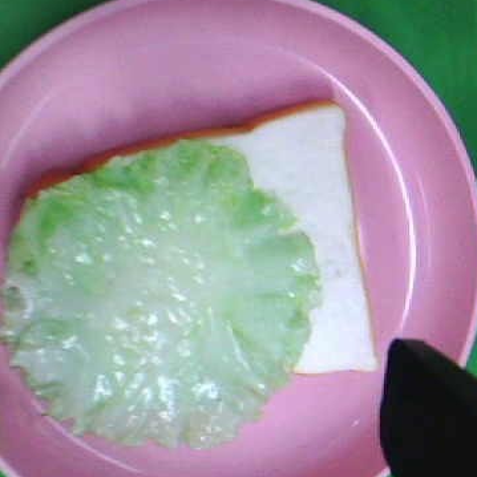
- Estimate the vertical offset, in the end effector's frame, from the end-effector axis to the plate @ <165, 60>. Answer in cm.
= up: 4.1
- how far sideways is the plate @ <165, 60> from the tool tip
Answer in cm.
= left: 0.6
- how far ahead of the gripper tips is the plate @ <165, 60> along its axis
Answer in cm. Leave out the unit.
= 14.1
